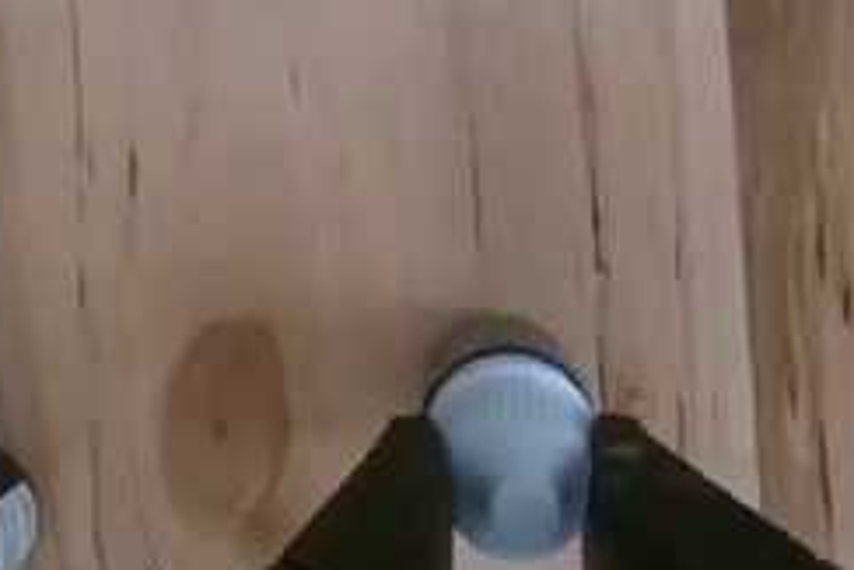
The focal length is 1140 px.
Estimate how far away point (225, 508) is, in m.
0.145
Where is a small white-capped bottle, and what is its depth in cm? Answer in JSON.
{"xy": [509, 400], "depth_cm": 10.6}
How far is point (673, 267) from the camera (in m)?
0.137
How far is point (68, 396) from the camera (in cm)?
14.4
